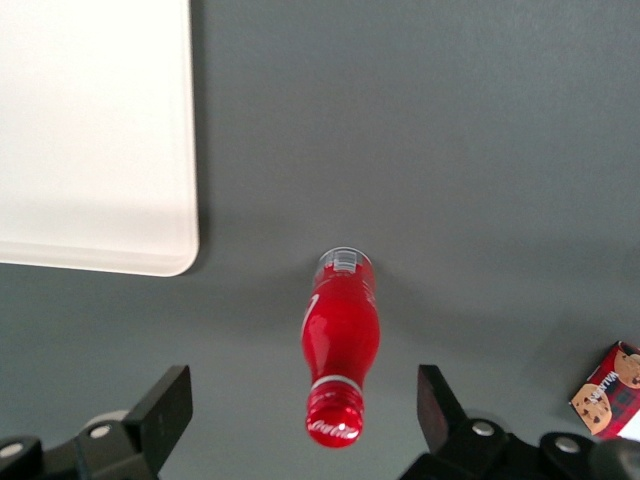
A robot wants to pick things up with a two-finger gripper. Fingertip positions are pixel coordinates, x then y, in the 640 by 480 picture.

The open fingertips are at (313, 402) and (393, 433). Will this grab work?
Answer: No

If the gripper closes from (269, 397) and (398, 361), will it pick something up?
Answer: Yes

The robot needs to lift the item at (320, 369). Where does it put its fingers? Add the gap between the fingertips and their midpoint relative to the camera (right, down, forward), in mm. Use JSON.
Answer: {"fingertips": [[296, 362], [382, 392]], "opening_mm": 50, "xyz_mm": [8, 74, 208]}

